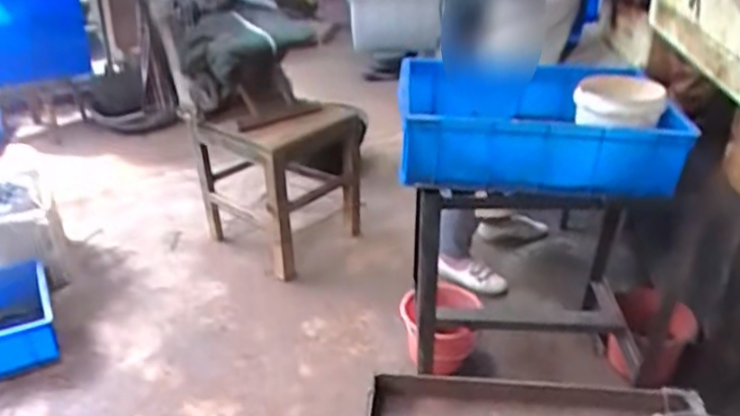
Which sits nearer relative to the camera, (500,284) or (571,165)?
(571,165)

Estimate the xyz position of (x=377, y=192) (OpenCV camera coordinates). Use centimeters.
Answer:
(2.9, -5.9, 232.9)

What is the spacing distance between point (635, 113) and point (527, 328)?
0.694 metres

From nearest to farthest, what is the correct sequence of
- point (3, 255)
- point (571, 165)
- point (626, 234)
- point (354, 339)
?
point (571, 165), point (626, 234), point (354, 339), point (3, 255)

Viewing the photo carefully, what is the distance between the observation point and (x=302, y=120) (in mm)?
2098

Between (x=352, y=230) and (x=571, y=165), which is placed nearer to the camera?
(x=571, y=165)

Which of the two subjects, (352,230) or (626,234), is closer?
(626,234)

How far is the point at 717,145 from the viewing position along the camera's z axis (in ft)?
4.577

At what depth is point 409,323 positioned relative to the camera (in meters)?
1.617

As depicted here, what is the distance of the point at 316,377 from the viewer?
1.690 m

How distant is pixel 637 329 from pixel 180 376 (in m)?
1.201

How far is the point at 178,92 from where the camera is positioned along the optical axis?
2.714 meters

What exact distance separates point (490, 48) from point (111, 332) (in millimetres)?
1487

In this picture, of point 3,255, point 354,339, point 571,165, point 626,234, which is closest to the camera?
point 571,165

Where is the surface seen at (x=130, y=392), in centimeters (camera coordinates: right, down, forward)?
(-63.9, 49.0, 166.0)

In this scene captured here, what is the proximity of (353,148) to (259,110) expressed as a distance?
0.385 m

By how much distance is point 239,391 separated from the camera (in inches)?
67.27

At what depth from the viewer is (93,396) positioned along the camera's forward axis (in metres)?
1.704

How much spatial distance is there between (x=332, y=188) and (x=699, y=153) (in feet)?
3.963

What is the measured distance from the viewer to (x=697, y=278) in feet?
5.198

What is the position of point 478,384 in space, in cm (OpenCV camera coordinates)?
(13.1, 21.3, 75.1)

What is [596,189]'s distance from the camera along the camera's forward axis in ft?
3.771

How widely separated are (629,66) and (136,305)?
1738 millimetres
